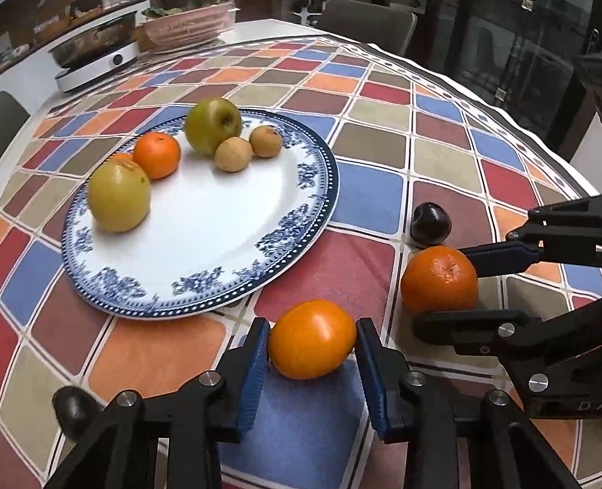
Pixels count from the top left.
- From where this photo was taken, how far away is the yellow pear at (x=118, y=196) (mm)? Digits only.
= 152
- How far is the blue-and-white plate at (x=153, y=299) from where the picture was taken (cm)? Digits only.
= 13.5
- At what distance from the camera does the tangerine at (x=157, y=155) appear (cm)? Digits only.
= 19.2
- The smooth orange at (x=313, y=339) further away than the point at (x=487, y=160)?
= No
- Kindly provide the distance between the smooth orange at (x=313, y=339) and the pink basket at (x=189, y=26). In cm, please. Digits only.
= 72.2
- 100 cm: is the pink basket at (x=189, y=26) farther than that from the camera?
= No
